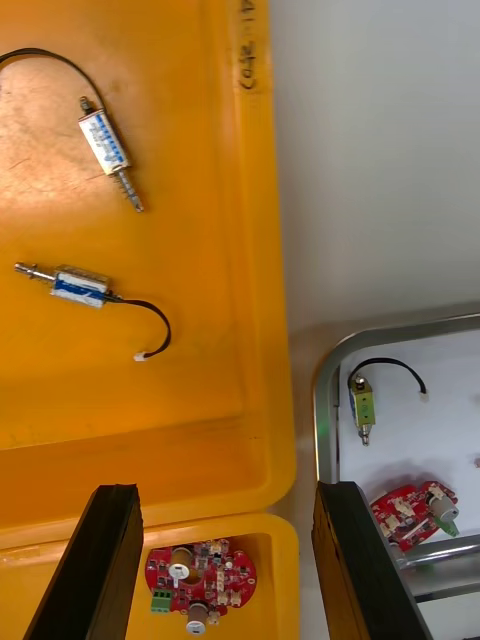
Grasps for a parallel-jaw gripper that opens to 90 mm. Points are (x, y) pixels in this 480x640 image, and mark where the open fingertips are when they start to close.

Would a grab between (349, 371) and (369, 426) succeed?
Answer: No

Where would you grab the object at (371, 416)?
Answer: [[335, 416], [382, 405]]

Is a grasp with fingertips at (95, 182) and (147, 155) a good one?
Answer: Yes

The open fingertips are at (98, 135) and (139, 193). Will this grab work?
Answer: No

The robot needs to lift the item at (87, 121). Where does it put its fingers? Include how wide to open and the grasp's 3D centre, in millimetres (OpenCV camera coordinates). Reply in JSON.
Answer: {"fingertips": [[90, 179], [148, 150]], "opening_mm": 36, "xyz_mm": [-61, -80, 216]}

